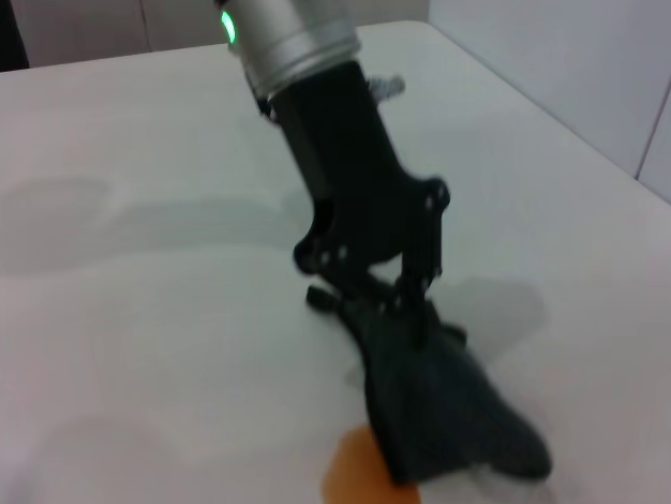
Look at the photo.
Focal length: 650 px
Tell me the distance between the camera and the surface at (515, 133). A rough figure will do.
Maybe 628 mm.

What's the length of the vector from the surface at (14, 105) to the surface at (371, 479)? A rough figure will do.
That's roughly 512 mm.

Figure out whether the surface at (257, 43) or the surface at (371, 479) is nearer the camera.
I'd say the surface at (257, 43).

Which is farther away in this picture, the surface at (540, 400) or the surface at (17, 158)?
The surface at (17, 158) lies farther out.

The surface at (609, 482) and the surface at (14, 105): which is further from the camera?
That's the surface at (14, 105).

